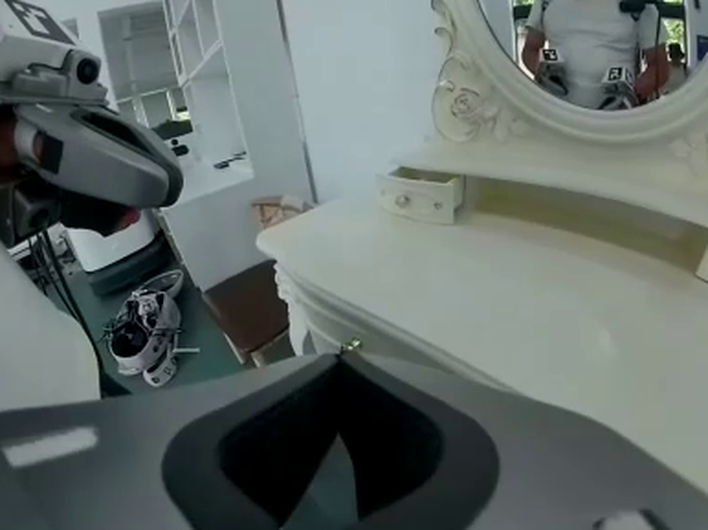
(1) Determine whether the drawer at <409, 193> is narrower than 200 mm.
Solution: yes
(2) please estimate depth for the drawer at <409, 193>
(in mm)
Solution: The depth is 528 mm.
